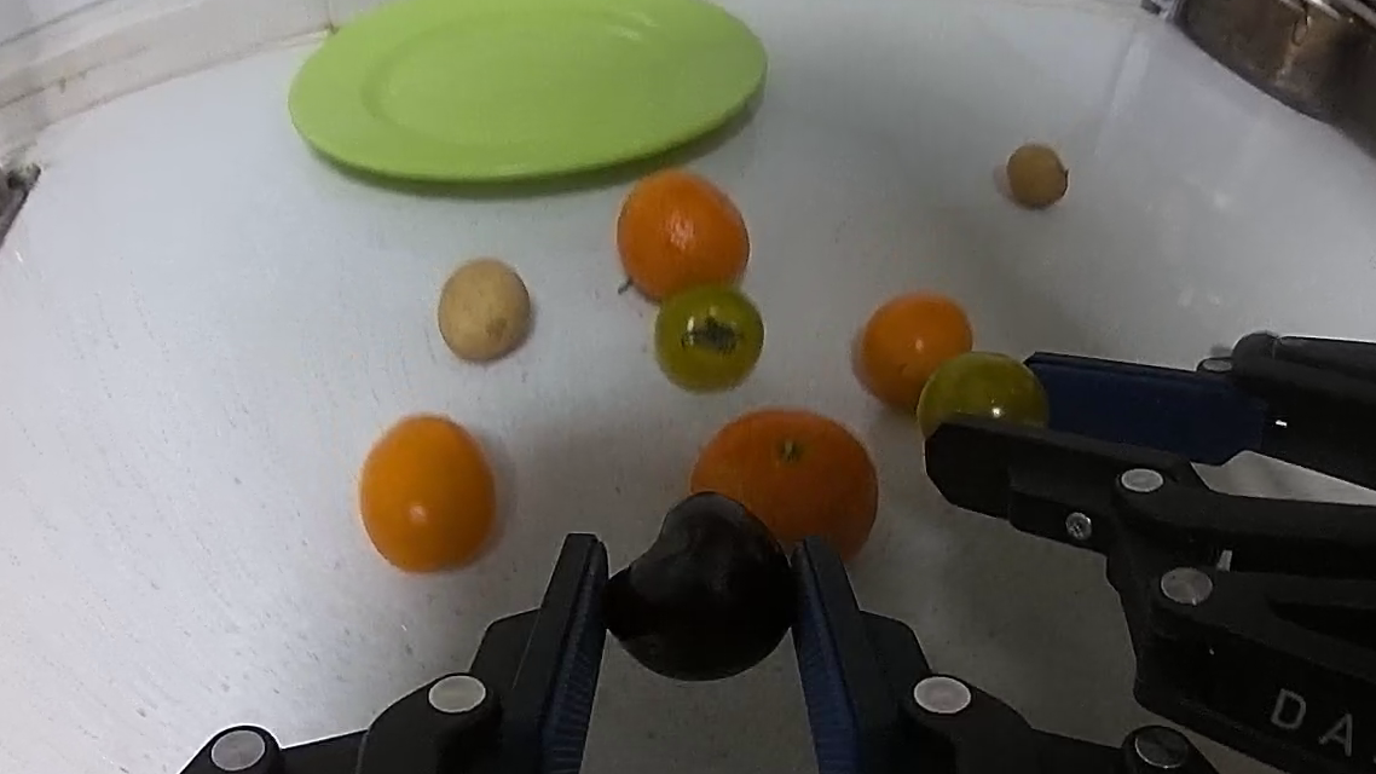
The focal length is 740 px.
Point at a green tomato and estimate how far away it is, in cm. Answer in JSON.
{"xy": [709, 329], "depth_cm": 19.1}
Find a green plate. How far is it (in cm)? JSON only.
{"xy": [527, 73], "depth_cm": 32.3}
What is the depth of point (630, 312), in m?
0.23
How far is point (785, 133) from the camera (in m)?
0.31
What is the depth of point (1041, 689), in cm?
15.0
